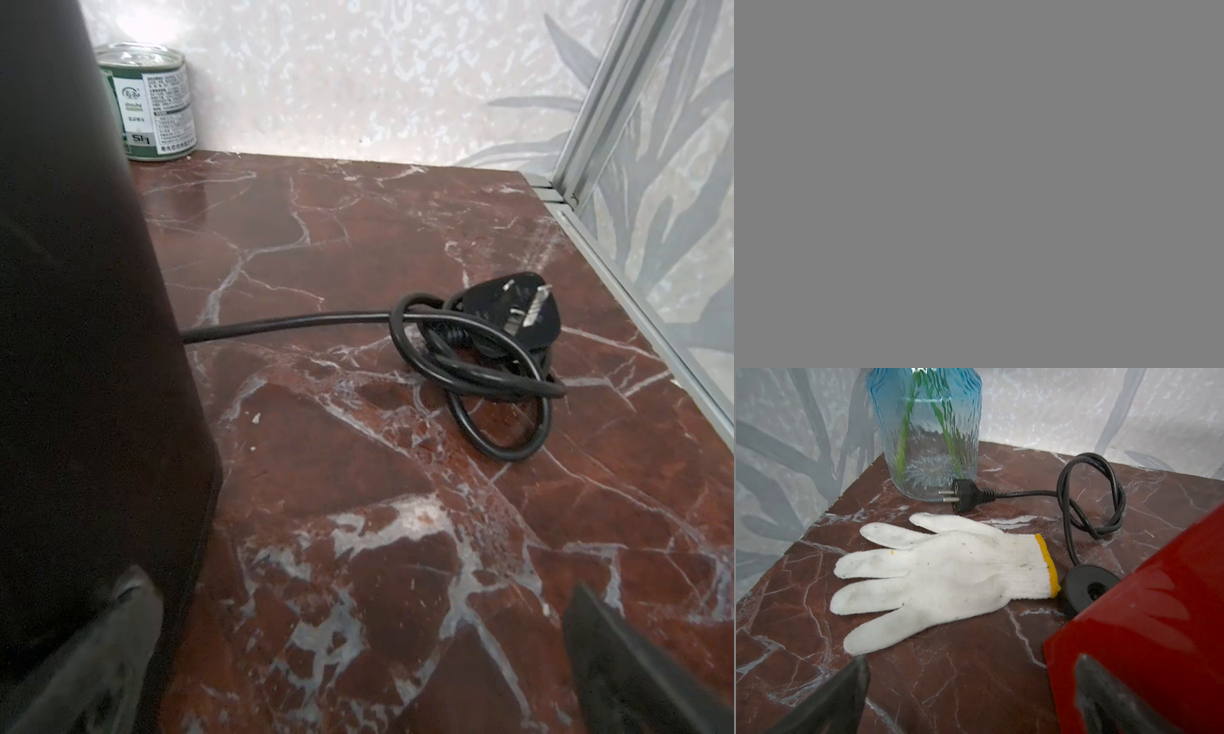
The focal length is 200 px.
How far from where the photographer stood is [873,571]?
0.632 ft

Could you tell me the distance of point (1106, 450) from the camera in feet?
1.266

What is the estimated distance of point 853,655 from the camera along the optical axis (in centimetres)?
14.8

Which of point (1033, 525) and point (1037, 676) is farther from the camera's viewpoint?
point (1033, 525)

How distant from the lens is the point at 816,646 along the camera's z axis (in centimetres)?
15.7

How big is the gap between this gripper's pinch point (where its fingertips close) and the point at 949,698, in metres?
0.072

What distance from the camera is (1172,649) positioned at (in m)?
0.075

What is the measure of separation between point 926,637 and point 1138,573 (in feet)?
0.487

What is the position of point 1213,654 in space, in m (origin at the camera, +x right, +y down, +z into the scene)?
(0.070, 0.029, 0.064)

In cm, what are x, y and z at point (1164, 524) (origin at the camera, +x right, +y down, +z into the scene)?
(23.7, -3.2, 27.5)

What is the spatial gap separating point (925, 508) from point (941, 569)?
0.316ft

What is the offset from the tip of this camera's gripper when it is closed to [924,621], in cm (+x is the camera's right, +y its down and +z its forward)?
(-4.3, 0.6, 7.6)

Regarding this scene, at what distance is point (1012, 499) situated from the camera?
284 millimetres

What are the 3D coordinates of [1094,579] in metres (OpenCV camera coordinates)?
(0.103, 0.025, 0.192)

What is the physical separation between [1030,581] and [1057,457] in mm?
253

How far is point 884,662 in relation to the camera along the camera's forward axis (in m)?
0.155

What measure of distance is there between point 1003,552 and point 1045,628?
7.8 cm

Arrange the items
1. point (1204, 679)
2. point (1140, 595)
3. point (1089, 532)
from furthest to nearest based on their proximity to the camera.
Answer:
point (1089, 532) > point (1140, 595) > point (1204, 679)

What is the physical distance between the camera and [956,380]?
0.663ft

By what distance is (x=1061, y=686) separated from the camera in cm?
14.1

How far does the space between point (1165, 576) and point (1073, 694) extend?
0.292ft

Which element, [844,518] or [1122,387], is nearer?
[844,518]

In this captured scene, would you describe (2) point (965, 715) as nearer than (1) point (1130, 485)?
Yes

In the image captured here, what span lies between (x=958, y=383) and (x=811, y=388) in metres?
0.195

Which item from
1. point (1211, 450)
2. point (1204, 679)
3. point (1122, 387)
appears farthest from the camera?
point (1211, 450)

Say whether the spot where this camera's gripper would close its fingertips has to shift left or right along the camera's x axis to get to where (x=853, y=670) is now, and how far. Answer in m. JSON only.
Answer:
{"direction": "left", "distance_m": 0.048}

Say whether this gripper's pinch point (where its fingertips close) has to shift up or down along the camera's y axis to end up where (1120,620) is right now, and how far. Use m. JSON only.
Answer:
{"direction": "up", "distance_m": 0.020}
